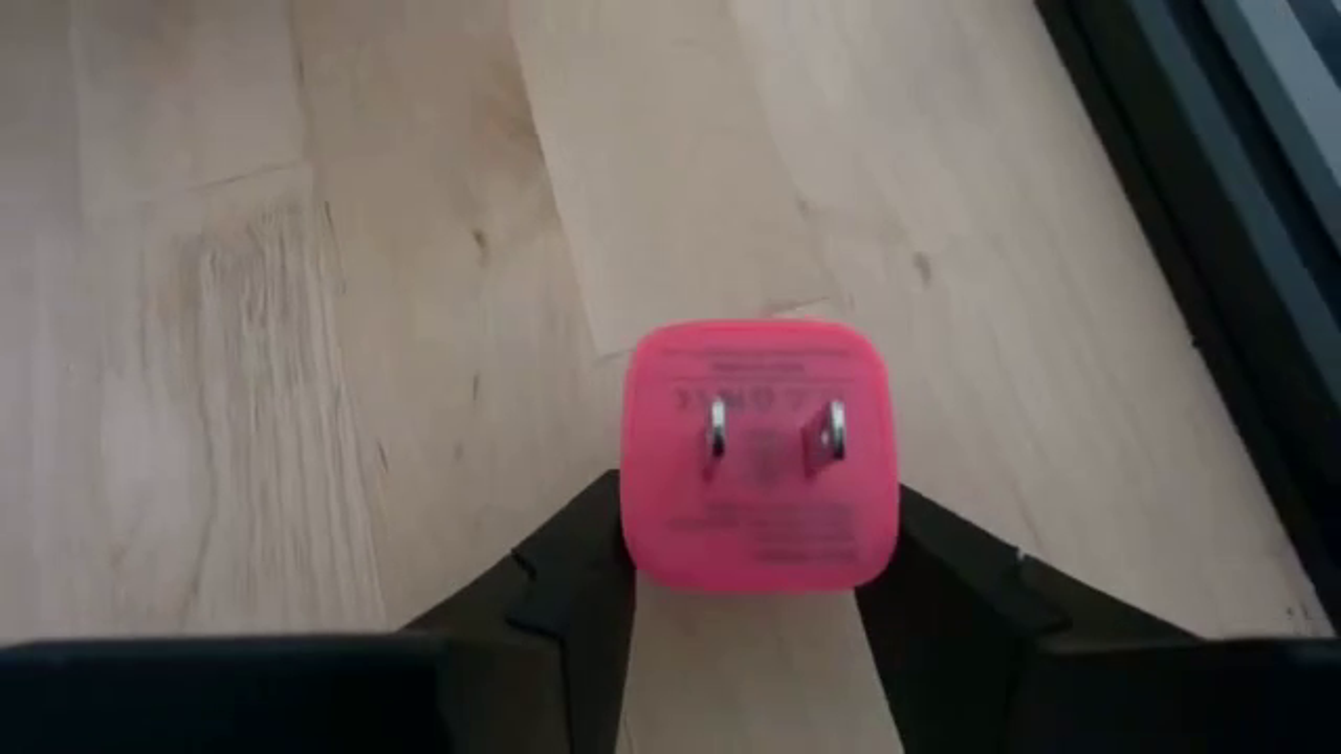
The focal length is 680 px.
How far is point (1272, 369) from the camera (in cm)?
11.8
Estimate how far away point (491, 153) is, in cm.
14.0
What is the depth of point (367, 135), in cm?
14.1
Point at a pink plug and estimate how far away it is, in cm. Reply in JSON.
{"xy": [759, 455], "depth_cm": 8.0}
